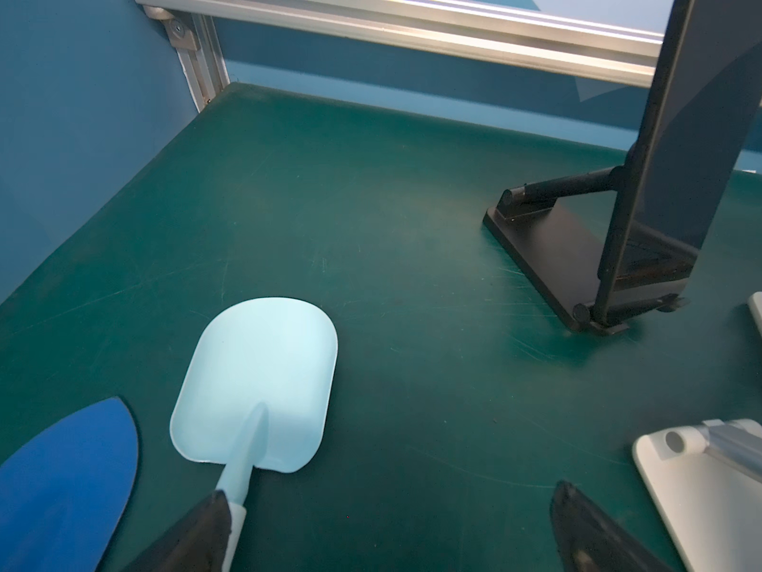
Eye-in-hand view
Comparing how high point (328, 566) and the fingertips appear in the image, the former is lower.
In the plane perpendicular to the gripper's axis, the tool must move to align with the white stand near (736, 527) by 6.2 inches to the right and 2.1 inches down.
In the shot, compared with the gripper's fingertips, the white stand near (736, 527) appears lower.
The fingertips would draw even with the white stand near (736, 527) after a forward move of 0.9 inches.
